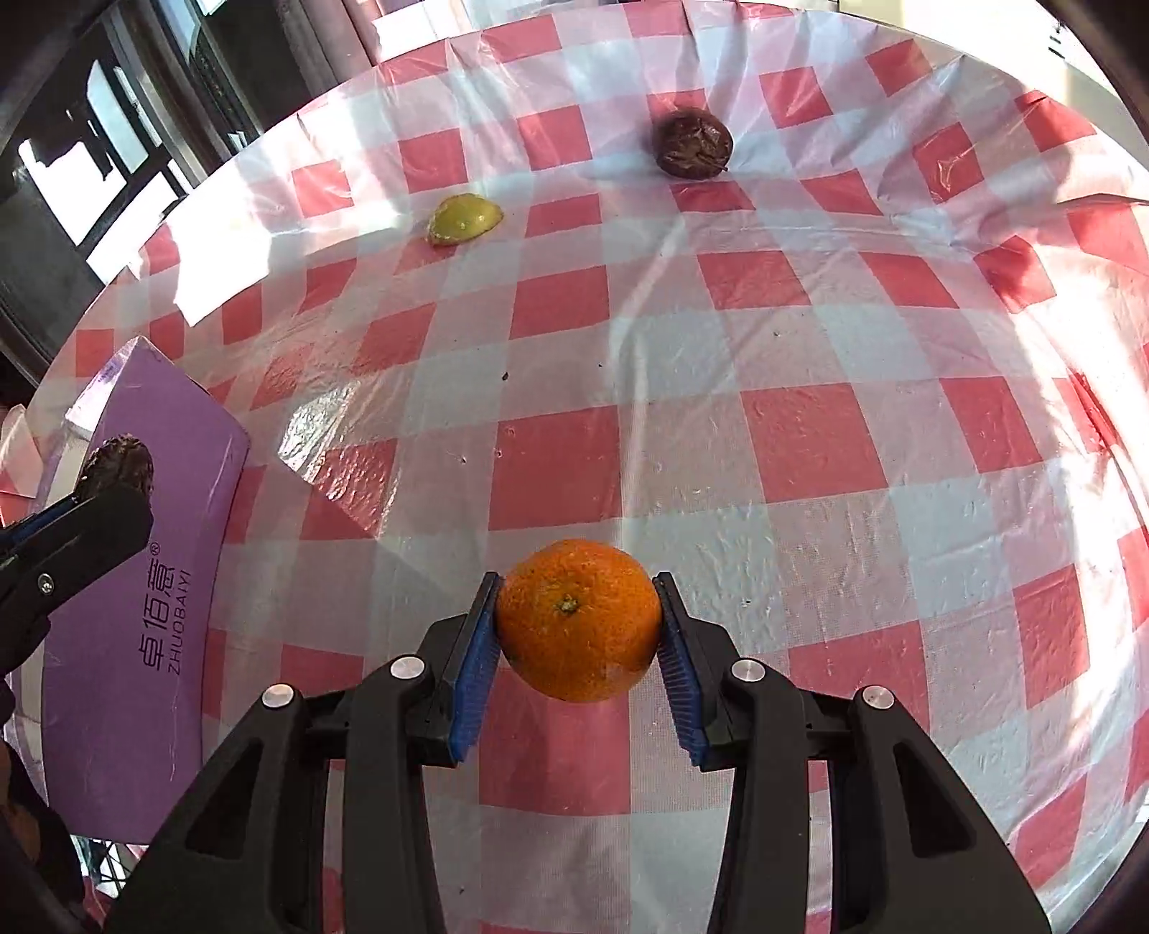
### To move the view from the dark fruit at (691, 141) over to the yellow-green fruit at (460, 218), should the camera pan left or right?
left

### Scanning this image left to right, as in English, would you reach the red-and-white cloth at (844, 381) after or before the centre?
after

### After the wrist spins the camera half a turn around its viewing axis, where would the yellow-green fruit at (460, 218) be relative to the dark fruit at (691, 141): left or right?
right

